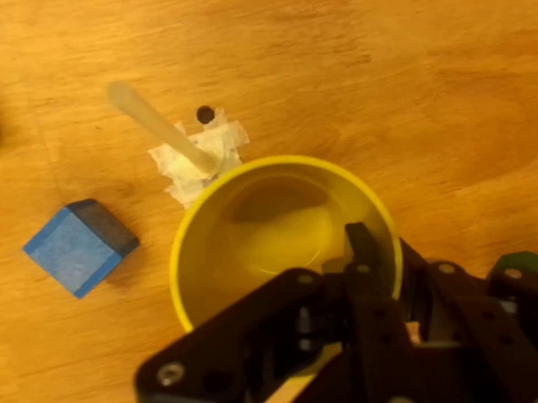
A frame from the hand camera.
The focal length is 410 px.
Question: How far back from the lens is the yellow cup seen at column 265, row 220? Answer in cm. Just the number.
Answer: 20.0

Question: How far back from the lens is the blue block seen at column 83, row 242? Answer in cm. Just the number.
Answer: 18.4

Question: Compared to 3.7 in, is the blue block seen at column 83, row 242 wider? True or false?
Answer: False

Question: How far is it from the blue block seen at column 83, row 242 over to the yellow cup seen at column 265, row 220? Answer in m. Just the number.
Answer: 0.082

